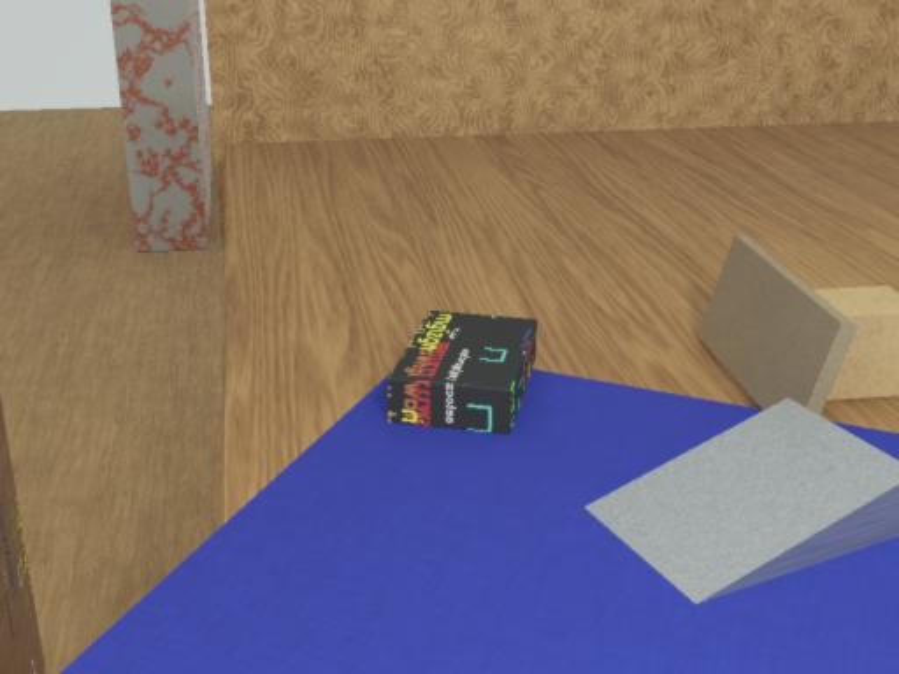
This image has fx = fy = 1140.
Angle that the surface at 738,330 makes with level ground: 75°
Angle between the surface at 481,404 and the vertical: 0°
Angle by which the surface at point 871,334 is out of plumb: 0°
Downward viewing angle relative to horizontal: 23°
